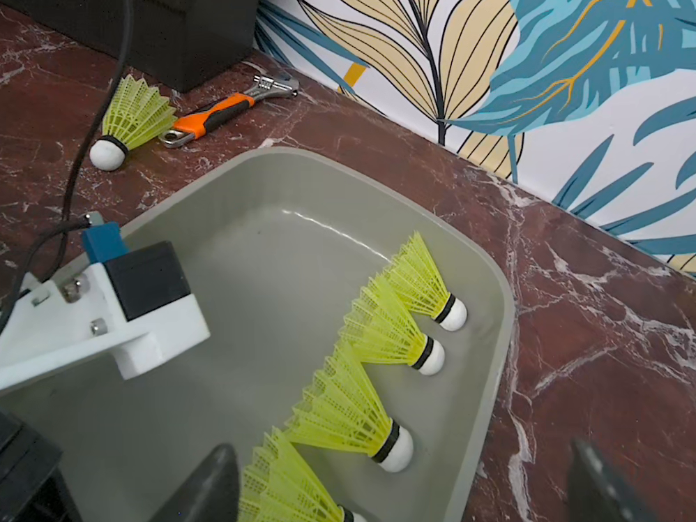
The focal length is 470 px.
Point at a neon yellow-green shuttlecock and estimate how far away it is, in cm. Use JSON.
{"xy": [381, 336], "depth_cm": 32.8}
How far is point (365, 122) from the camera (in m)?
0.607
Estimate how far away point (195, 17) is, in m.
0.491
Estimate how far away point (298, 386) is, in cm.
33.1
